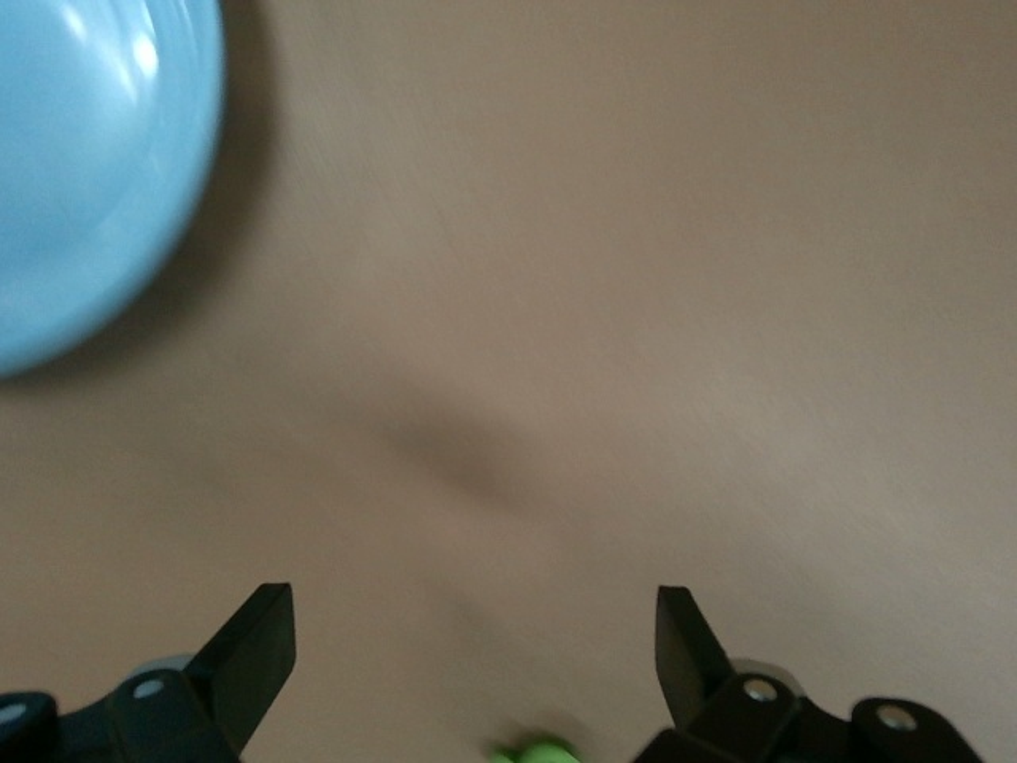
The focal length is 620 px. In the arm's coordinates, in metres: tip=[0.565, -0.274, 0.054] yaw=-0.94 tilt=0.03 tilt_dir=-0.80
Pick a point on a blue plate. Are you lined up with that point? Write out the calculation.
Blue plate: pixel (112, 83)
Spot straight below the gripper: (479, 544)
Offset right in the picture ≈ -0.115 m
Offset up in the picture ≈ 0.161 m
Picture right, in the arm's axes = (cos(yaw), sin(yaw)) = (cos(-0.94), sin(-0.94)) = (0.590, -0.808)
Picture up, in the arm's axes = (-sin(yaw), cos(yaw)) = (0.808, 0.590)
Move = offset right × picture right + offset up × picture up = -0.115 × (0.590, -0.808) + 0.161 × (0.808, 0.590) = (0.062, 0.188) m
New position = tip + move = (0.565, -0.274) + (0.062, 0.188) = (0.627, -0.086) m
Length of the move = √(0.062² + 0.188²) = 0.198 m
Lined up (within 0.02 m)? 0.198 ≥ 0.02, so no
